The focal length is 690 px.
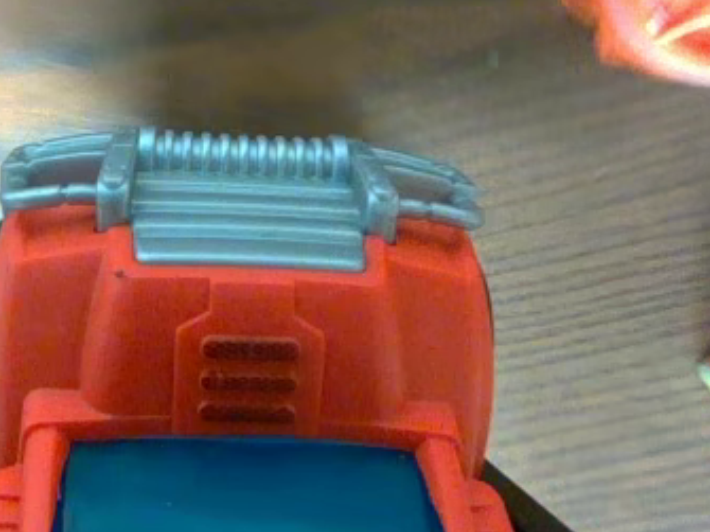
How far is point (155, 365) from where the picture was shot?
7.2 cm

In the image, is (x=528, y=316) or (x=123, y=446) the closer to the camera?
(x=123, y=446)

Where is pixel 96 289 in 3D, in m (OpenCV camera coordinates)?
(-0.029, 0.003, 0.073)

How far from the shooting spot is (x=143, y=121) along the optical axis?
15.1 cm

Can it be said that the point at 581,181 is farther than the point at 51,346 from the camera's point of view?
Yes

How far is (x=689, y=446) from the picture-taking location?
0.20 metres

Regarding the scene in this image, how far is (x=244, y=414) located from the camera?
0.07 meters

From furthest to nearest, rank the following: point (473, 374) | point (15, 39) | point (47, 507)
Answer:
point (15, 39)
point (473, 374)
point (47, 507)

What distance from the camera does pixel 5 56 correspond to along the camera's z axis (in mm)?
142

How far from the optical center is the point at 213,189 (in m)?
0.08

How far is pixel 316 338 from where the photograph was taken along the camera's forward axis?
7.5cm

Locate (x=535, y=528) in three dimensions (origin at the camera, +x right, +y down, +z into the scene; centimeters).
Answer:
(1.8, 2.7, 7.7)

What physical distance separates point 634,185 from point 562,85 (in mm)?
30

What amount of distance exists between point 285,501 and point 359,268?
1.02 inches

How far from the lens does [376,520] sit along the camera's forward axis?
72mm

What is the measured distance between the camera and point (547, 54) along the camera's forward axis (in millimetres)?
162

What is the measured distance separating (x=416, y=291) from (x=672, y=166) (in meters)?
0.12

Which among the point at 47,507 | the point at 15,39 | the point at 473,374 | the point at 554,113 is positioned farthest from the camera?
the point at 554,113

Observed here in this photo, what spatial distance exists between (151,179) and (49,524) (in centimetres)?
4.0

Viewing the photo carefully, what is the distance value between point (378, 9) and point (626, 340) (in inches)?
4.04

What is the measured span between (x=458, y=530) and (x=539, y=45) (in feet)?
0.39

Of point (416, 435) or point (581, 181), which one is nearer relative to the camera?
point (416, 435)

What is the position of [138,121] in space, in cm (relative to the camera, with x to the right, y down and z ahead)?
(-4.9, -3.3, 15.1)
